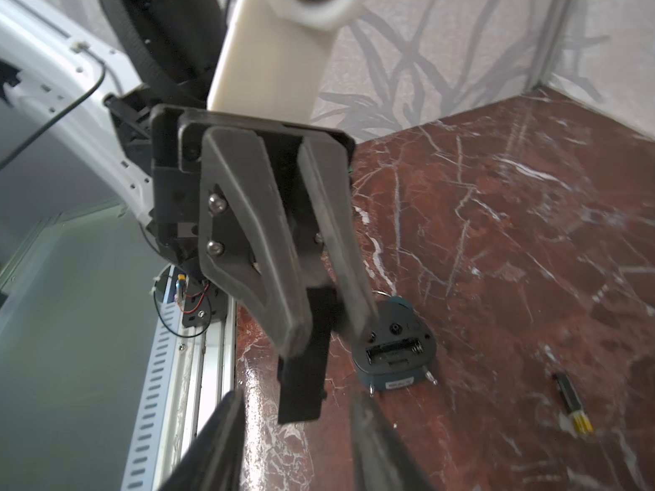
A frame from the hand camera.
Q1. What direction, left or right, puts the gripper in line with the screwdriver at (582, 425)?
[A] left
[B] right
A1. [B] right

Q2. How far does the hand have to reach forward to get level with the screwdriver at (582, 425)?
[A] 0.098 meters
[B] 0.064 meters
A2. [A] 0.098 meters

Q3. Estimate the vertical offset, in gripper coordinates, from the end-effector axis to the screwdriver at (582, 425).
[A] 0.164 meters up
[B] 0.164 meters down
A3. [B] 0.164 meters down

